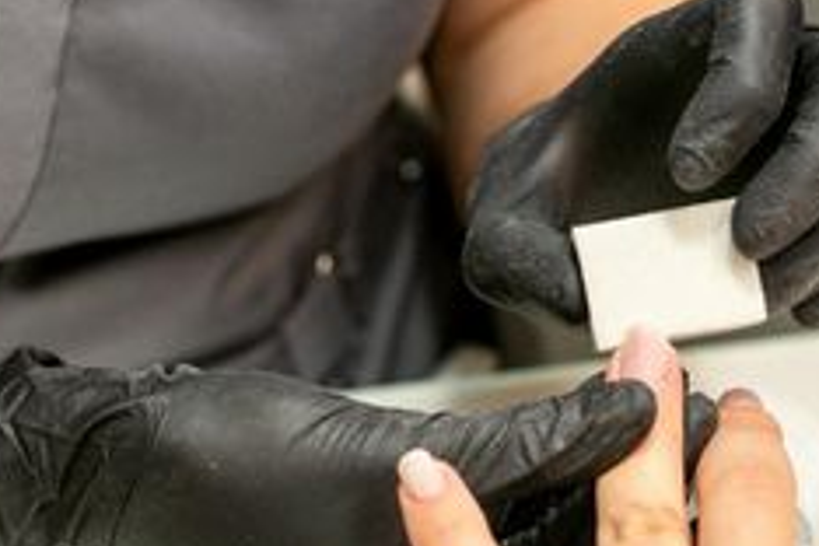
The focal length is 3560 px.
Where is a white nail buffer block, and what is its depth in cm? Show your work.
Location: (666, 274)
Endpoints: (579, 267), (761, 278)
Size in the image = √((761 − 579)² + (278 − 267)²) = 182 px
Actual size ≈ 5.1 cm
Depth = focal length × actual size / size in the image = 3560 × 5.1 / 182 = 99.8 cm
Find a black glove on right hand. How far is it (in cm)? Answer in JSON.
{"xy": [239, 502], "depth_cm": 93.9}
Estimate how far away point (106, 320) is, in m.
1.15
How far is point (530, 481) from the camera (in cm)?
93.0
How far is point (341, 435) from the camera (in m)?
0.94
